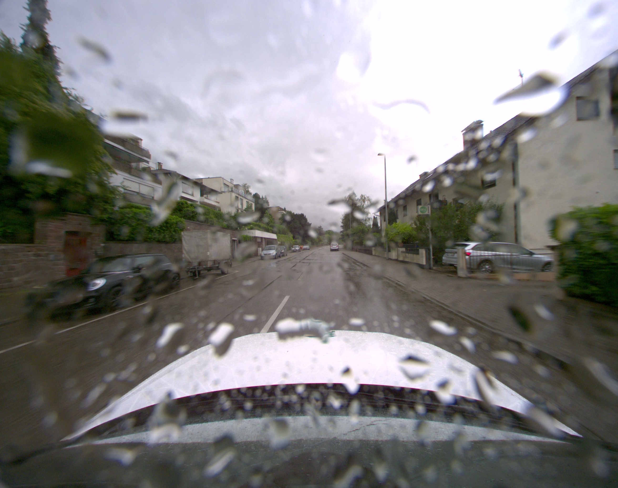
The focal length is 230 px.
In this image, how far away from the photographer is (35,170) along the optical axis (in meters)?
8.66

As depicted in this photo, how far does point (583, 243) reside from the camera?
4539mm

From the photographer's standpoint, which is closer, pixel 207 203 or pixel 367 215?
pixel 207 203

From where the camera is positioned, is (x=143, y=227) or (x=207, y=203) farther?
(x=207, y=203)

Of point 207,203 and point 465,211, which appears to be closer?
point 465,211

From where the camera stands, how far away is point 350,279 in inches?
380

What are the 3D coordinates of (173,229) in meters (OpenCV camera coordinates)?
(-8.58, -0.79, 14.17)

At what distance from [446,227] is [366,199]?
4919cm

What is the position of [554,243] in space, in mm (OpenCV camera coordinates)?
(5341, 17, 5124)

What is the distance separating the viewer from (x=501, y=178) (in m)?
13.3

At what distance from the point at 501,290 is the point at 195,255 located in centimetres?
1168

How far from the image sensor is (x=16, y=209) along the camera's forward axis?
10.0 m

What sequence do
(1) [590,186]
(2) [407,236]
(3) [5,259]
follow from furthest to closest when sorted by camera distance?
(2) [407,236]
(1) [590,186]
(3) [5,259]

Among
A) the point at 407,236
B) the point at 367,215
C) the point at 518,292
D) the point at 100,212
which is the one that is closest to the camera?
the point at 518,292

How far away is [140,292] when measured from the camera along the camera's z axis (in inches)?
267

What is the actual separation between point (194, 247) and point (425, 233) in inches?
509

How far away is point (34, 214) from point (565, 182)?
26.5 meters

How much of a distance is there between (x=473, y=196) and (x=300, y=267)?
1270 centimetres

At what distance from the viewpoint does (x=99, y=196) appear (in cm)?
1100

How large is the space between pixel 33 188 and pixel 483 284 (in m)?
18.8

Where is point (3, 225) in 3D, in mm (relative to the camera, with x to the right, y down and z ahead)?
(-12204, -676, 9117)

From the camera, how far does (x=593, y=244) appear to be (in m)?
4.37

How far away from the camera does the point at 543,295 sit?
567cm
